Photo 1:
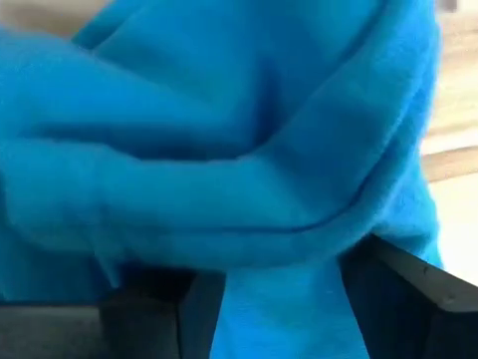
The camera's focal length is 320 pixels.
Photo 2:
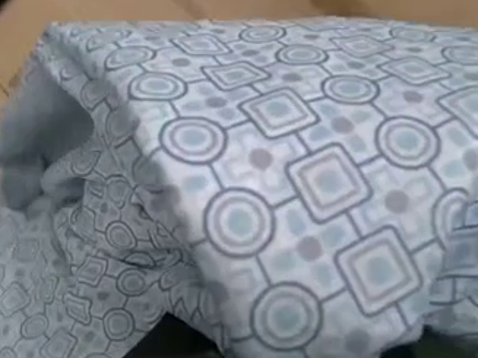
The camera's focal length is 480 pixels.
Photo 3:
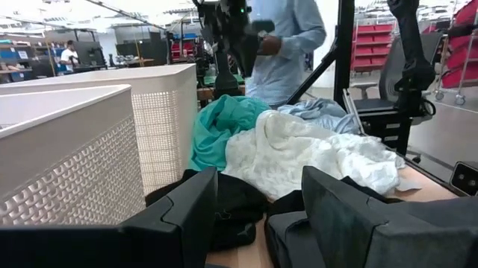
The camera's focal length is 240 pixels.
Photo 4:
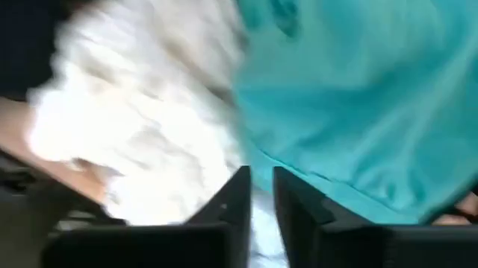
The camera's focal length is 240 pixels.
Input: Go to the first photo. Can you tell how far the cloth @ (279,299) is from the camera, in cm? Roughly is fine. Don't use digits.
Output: Ten centimetres
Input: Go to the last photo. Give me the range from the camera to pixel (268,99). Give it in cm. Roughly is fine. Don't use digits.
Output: Twenty-eight centimetres
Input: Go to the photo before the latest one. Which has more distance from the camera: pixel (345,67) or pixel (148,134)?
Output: Pixel (345,67)
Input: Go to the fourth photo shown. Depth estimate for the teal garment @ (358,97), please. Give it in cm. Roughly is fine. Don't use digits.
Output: Twenty-six centimetres
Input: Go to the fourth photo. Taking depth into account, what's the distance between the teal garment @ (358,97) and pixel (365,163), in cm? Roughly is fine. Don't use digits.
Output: Eight centimetres
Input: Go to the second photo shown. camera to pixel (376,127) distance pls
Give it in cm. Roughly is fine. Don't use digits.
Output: Eight centimetres
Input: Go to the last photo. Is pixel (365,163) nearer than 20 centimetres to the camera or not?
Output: Nope
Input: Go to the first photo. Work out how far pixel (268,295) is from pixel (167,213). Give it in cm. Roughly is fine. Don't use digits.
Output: Four centimetres
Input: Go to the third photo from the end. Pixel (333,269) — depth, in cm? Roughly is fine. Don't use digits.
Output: Seven centimetres
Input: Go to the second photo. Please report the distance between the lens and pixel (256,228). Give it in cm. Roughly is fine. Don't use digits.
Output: Seven centimetres
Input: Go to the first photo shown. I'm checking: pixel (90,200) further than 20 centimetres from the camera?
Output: Nope
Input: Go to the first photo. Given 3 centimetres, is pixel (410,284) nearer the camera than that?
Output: Nope
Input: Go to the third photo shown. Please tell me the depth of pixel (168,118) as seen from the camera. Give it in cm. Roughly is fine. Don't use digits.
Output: Forty centimetres
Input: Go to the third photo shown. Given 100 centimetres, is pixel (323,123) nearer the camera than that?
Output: Yep
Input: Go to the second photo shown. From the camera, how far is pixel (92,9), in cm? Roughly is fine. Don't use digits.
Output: Twenty-one centimetres
